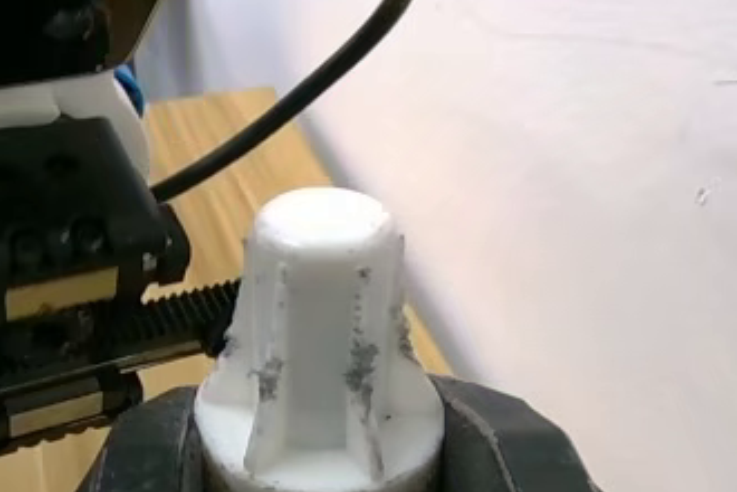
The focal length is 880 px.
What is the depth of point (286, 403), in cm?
8.1
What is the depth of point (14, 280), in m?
0.132
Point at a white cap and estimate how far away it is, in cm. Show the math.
Location: (316, 410)
Edge pixels: (195, 408), (441, 408)
Apparent size = 441 - 195 = 246 px
Real size ≈ 2.5 cm
Distance = focal length * real size / apparent size = 880 * 2.5 / 246 = 8.9 cm
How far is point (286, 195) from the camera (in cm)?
8.4
